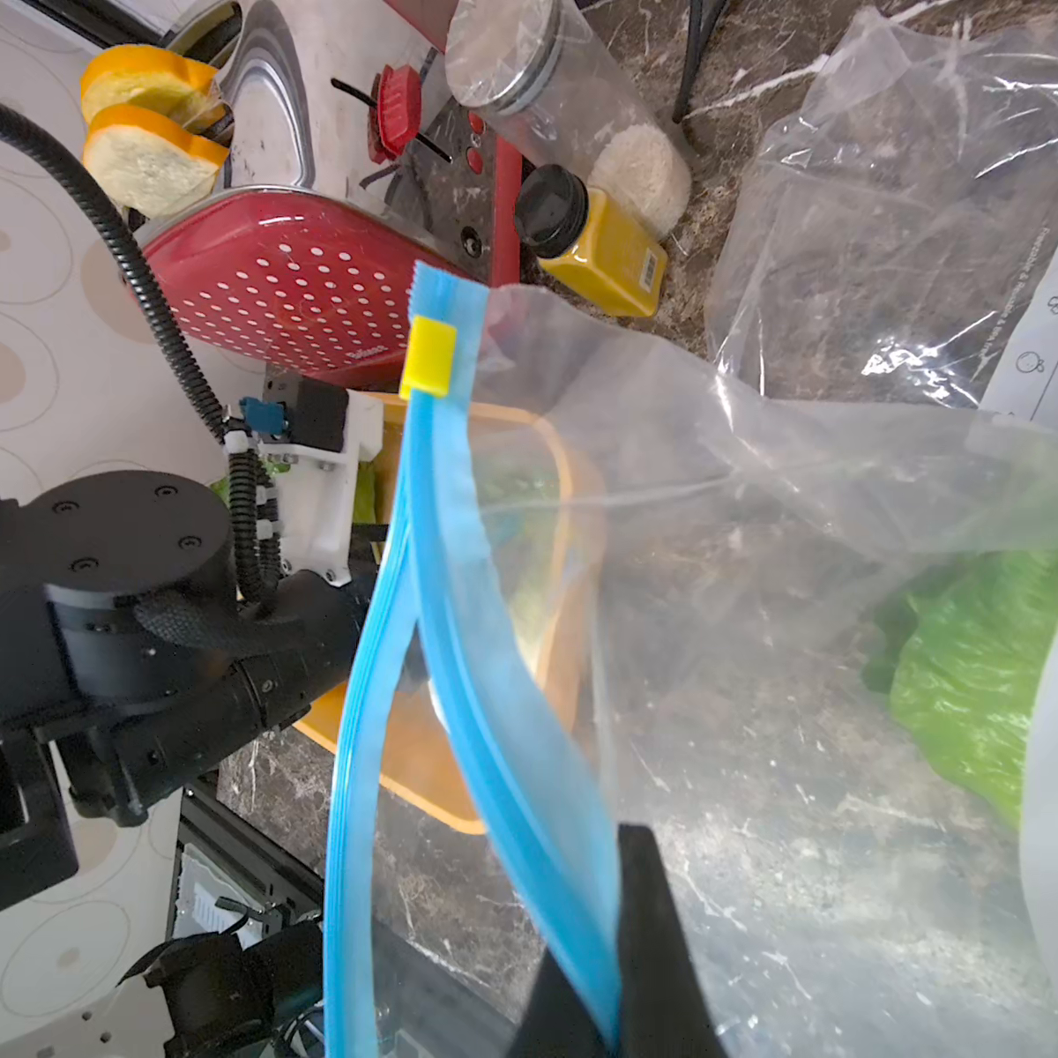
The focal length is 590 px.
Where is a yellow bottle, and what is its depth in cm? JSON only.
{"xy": [591, 244], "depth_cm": 32.6}
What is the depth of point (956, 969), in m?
0.285
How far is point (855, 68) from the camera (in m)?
0.340
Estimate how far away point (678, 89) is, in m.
0.403
